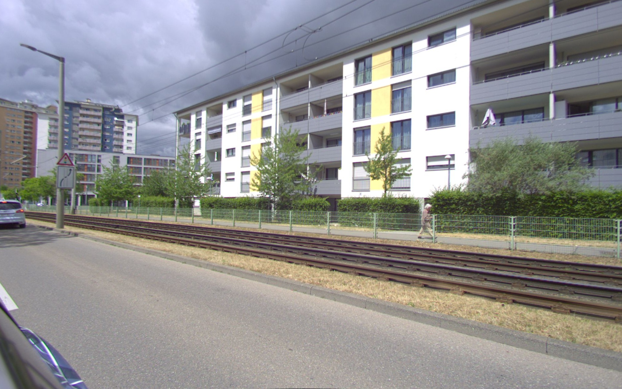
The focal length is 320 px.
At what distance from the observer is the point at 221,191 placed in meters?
38.0

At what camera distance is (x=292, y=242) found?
42.1 ft

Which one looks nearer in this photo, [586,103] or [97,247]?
[97,247]

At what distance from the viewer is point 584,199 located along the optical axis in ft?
44.3

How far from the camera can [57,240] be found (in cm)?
1206

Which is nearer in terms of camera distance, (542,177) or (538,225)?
(542,177)

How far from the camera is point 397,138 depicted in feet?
77.2

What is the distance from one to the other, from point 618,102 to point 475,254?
51.0 feet

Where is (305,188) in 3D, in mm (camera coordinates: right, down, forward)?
(-45, -331, 24284)

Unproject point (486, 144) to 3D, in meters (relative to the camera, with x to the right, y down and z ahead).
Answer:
(9.08, -2.39, 16.29)

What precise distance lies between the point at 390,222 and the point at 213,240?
10258 millimetres

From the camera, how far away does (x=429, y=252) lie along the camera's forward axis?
10705 mm

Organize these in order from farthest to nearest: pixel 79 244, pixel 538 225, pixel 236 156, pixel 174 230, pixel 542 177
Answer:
pixel 236 156 → pixel 174 230 → pixel 538 225 → pixel 542 177 → pixel 79 244

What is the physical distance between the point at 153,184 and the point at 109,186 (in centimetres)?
1016

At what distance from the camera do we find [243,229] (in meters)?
18.8

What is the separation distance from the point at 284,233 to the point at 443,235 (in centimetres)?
752

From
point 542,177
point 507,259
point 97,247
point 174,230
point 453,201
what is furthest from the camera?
point 174,230

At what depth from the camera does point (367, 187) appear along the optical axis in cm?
2518

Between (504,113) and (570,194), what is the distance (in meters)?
9.16

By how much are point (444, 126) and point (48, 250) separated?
69.5ft

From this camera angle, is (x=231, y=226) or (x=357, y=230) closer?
(x=357, y=230)

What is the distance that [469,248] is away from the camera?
35.7 ft

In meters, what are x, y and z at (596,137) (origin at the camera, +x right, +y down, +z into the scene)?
(14.75, -2.75, 16.42)
